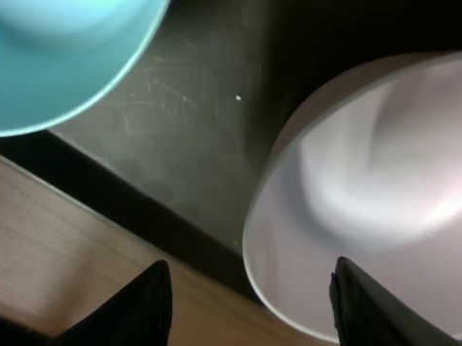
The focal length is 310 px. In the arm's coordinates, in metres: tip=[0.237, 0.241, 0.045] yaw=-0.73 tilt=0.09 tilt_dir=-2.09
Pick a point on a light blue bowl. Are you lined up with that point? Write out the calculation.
Light blue bowl: at (19, 86)
Going straight down, the gripper lands at: (244, 182)
Error right in the image ≈ -0.071 m
Error up in the image ≈ 0.052 m
Image right, in the arm's axes = (cos(yaw), sin(yaw)) = (cos(-0.73), sin(-0.73)) = (0.745, -0.667)
Image up, in the arm's axes = (-sin(yaw), cos(yaw)) = (0.667, 0.745)
Move = error right · image right + error up · image up = -0.071 · (0.745, -0.667) + 0.052 · (0.667, 0.745) = (-0.018, 0.086) m
Target = tip + move = (0.237, 0.241) + (-0.018, 0.086) = (0.219, 0.327) m
Length of the move = √((-0.018)² + 0.086²) = 0.088 m
Lined up (within 0.02 m)? 0.088 ≥ 0.02, so no
